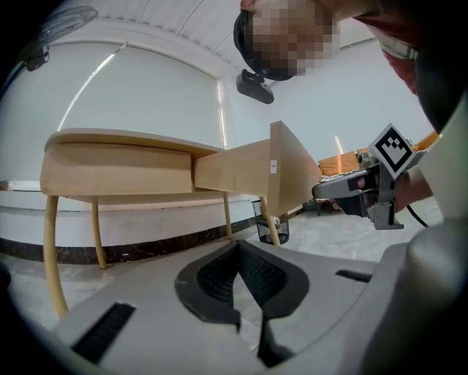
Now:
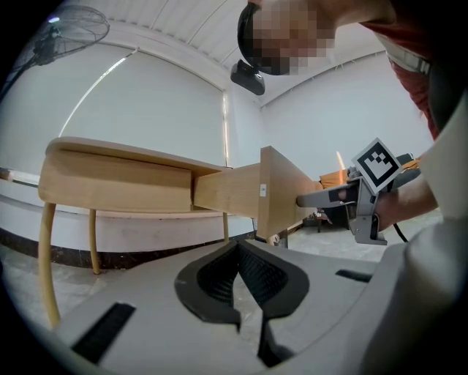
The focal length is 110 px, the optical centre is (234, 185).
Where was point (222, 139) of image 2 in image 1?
[219, 127]
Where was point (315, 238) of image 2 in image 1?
[315, 221]
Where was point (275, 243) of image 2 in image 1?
[276, 225]
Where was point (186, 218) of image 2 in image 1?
[188, 206]
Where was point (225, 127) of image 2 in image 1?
[221, 114]
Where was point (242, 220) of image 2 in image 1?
[243, 206]
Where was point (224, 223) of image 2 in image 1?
[226, 210]
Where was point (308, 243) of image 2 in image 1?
[308, 226]
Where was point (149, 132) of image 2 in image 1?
[144, 124]
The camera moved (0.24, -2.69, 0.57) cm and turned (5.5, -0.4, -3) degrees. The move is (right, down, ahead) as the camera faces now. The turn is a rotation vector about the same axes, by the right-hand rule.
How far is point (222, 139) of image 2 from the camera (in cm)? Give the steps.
Same point in image 1: (219, 127)
Lens distortion: too large to triangulate
Depth by eye: about 144.7 cm
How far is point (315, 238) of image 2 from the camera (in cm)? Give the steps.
Same point in image 1: (315, 221)
Lens distortion: too large to triangulate
Depth by eye: about 77.9 cm
